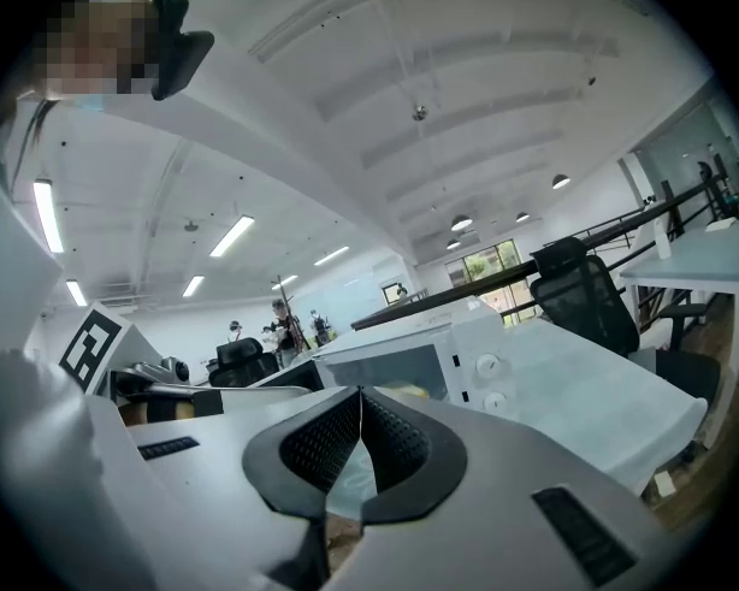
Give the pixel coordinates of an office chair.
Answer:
[585, 302]

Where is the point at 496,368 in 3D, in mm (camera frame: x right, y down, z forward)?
(200, 115, 243)

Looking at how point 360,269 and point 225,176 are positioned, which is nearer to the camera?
point 225,176

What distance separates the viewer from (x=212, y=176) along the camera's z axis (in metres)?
1.85

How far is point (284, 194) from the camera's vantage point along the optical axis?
114.08 inches

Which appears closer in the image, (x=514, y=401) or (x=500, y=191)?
(x=514, y=401)

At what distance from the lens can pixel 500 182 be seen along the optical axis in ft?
12.55

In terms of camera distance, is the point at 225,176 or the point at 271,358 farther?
the point at 225,176

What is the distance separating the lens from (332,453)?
0.244 feet

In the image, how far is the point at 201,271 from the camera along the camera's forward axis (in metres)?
3.48

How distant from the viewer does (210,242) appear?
295.4 cm

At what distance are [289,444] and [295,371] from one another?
0.37 m

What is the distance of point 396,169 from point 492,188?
9.947 feet

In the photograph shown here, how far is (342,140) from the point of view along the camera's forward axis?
2.20 meters

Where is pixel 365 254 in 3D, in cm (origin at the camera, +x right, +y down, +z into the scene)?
(-12.8, -125.8, 551.5)

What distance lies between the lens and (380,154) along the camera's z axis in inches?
106.21

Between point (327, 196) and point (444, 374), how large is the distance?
5.577 ft

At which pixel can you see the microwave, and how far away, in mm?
(463, 348), 273 mm

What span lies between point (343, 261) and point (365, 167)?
3121 millimetres
